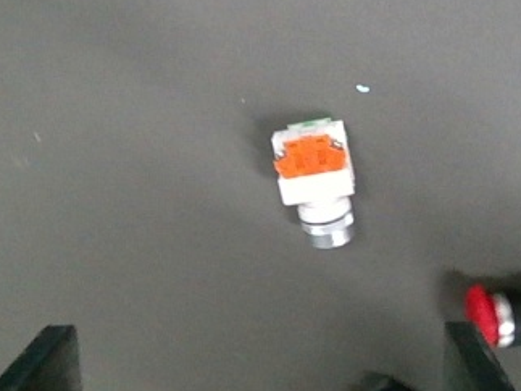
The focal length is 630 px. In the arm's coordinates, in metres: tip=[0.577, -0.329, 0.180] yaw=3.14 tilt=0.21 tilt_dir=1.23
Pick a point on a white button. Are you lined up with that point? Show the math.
White button: at (318, 178)
Going straight down, the gripper lands at: (304, 163)
Gap right in the picture: about 0.007 m
Gap up in the picture: about -0.008 m
Picture right, in the arm's axes = (cos(yaw), sin(yaw)) = (cos(3.14), sin(3.14)) = (-1.000, 0.002)
Picture up, in the arm's axes = (-sin(yaw), cos(yaw)) = (-0.002, -1.000)
Move = gap right * picture right + gap up * picture up = 0.007 * (-1.000, 0.002) + (-0.008) * (-0.002, -1.000) = (-0.007, 0.008) m
New position = tip + move = (0.577, -0.329) + (-0.007, 0.008) = (0.570, -0.321) m
Distance to move = sqrt((-0.007)^2 + 0.008^2) = 0.011 m
Lined up (within 0.02 m)? 0.011 < 0.02, so yes
